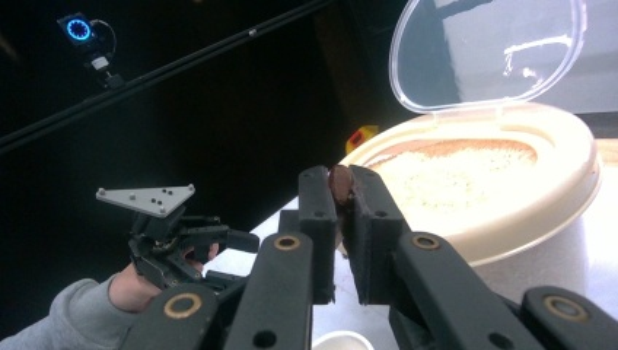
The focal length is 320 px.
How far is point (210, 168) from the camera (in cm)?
123.2
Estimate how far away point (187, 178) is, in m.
1.191
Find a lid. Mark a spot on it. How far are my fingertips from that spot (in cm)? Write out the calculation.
Where the fingertips would meet: at (333, 193), depth ≈ 11.2 cm
Lid: at (483, 53), depth ≈ 26.2 cm
Ahead = object depth - fingertip depth = 26.2 - 11.2 = 15.0 cm
Right of the fingertips ≈ 13.7 cm
Down from the fingertips ≈ -10.7 cm
Distance = √(ahead² + right² + down²) = √(15.0² + 13.7² + (-10.7)²) = 23.0 cm
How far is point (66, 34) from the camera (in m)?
0.931
